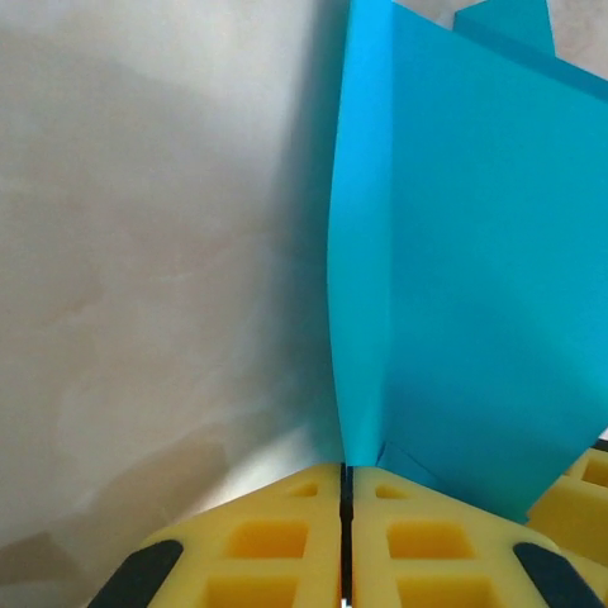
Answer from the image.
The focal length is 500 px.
> Find: distance between gripper tips and the paper plane at (517,279).
About 5.2 cm straight-line.
